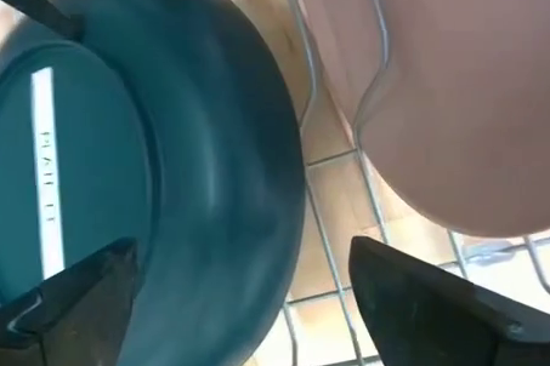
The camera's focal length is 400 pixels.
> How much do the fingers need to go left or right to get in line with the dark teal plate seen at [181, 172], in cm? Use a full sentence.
Seen from the wrist camera, the dark teal plate seen at [181, 172] is offset from the fingertips by 2.3 cm left.
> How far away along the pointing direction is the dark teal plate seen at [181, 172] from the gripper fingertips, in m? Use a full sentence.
In the gripper's forward direction, the gap from the tips to the dark teal plate seen at [181, 172] measures 0.025 m.
